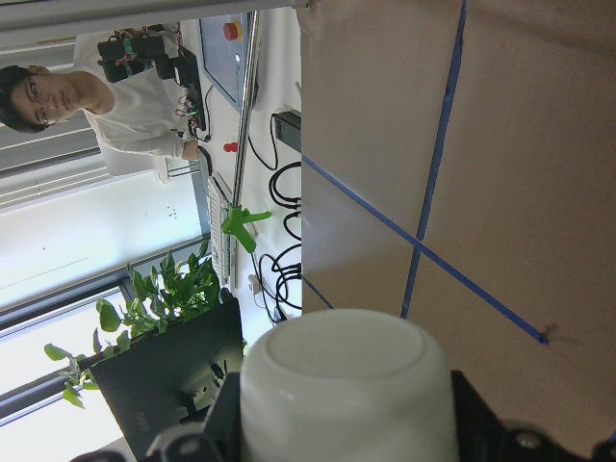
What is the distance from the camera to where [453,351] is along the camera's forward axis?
508 millimetres

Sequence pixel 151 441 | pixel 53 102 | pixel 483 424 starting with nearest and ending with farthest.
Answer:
pixel 483 424
pixel 151 441
pixel 53 102

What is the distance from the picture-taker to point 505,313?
1.380ft

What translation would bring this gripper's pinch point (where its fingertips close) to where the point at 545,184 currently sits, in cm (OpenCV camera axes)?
(16.7, -9.4, 18.2)

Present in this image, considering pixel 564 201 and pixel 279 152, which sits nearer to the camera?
pixel 564 201

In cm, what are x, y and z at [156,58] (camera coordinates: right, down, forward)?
(-38.0, -41.2, 107.5)

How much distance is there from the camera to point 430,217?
0.462m

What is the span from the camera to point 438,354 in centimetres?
12.5

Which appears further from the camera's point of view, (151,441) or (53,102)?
(53,102)

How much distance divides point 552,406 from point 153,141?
1463mm

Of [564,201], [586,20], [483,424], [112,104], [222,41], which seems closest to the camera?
[483,424]

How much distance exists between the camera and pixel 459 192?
419 mm

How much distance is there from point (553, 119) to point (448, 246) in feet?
0.563

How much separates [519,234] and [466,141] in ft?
0.301

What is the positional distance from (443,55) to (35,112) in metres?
1.320

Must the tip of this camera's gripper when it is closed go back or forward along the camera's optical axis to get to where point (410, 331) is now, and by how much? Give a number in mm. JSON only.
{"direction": "back", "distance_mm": 24}

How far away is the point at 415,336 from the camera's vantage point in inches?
5.22

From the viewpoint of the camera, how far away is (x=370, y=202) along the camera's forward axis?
0.545 metres

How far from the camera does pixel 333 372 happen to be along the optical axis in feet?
0.384

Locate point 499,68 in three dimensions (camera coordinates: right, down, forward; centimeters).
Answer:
(14.3, -12.3, 34.2)

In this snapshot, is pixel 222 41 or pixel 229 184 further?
pixel 229 184

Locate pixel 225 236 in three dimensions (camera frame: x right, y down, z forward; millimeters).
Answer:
(-251, 23, 1276)

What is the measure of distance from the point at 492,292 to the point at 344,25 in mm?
313

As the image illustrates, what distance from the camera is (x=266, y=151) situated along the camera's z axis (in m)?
0.906

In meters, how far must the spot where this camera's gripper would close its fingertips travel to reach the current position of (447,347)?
0.392

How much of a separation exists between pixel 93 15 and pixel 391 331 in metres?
0.398

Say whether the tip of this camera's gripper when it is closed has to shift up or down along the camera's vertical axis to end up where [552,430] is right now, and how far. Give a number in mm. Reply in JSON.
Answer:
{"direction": "down", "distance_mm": 133}
